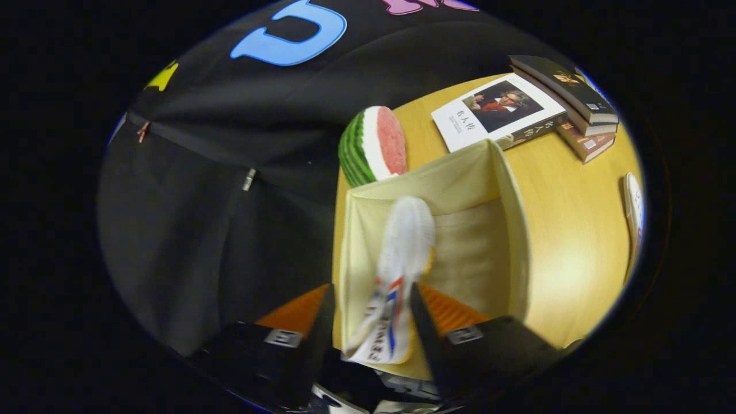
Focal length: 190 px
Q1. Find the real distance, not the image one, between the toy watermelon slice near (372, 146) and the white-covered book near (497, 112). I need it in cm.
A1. Close to 26.5 cm.

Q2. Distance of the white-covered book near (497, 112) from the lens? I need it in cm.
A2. Looks like 24.5 cm.

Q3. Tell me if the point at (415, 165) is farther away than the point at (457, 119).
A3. Yes.

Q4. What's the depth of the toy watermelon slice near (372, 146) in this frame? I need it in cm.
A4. The depth is 34.6 cm.

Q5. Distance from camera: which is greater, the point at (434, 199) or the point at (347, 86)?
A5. The point at (347, 86) is more distant.

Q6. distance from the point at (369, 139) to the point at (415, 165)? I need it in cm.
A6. ~13.5 cm

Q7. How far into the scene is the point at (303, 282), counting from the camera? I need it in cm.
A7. Maybe 84.3 cm.

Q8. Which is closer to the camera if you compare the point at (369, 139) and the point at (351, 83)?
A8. I'd say the point at (369, 139).

